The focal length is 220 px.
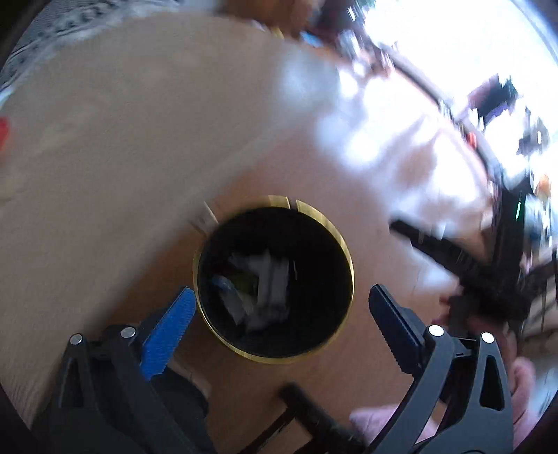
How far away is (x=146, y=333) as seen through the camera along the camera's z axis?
66mm
